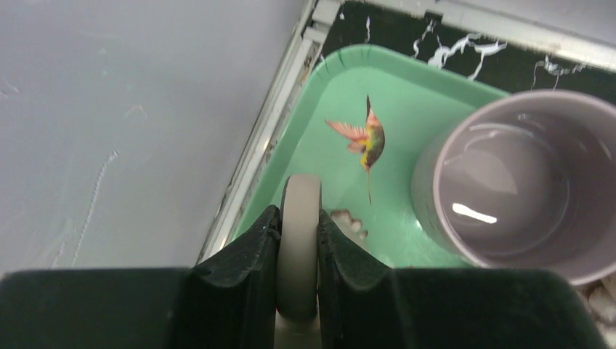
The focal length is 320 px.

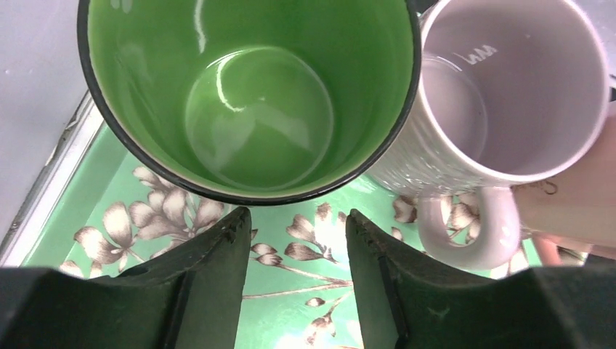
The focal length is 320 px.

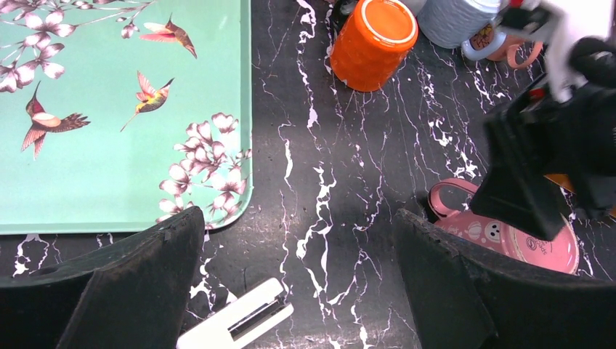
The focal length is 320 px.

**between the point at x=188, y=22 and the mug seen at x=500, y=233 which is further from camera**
The point at x=188, y=22.

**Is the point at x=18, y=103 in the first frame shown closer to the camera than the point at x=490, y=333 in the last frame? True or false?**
False.

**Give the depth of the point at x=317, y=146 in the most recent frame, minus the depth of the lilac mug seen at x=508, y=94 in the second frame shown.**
0.201m.

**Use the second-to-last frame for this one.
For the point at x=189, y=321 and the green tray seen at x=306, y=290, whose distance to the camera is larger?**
The green tray seen at x=306, y=290.

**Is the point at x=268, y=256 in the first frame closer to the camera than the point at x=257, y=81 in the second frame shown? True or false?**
True.

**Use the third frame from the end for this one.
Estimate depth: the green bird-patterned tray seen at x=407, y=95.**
0.241m.

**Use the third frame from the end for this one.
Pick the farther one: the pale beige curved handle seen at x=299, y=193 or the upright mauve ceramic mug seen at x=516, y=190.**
The upright mauve ceramic mug.

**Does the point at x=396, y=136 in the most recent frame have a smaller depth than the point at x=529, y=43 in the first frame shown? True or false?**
False.

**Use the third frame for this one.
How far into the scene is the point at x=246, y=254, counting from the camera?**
0.327m.

